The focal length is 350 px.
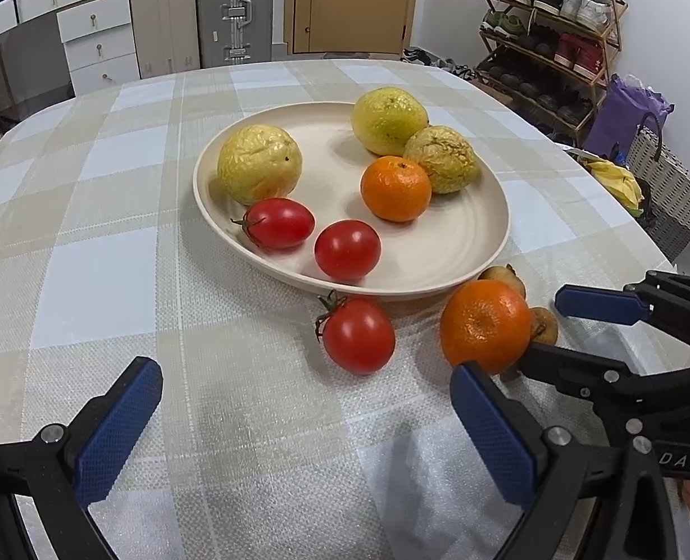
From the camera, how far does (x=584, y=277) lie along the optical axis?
26.2 centimetres

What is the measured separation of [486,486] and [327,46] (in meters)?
3.19

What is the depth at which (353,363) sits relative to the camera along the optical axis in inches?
6.79

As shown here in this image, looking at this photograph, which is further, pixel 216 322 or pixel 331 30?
pixel 331 30

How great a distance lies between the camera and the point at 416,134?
285mm

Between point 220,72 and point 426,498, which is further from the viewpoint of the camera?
point 220,72

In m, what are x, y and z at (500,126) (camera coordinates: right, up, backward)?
(0.249, 0.232, -0.462)

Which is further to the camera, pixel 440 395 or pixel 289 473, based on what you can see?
pixel 440 395

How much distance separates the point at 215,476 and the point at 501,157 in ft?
1.43

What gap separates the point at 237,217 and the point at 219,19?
1775 mm

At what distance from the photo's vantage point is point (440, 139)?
26.3cm

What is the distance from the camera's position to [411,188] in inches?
9.44

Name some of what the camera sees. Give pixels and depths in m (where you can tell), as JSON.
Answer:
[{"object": "plate", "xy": [483, 250]}, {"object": "loose tomato", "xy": [358, 335], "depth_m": 0.170}, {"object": "checked tablecloth", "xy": [90, 290], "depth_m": 0.193}]

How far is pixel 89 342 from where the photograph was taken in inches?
6.68

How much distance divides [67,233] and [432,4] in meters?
3.58

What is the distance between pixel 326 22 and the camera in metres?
2.32

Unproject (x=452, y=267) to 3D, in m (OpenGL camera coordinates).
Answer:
(0.076, 0.008, -0.236)

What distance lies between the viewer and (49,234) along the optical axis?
8.54 inches
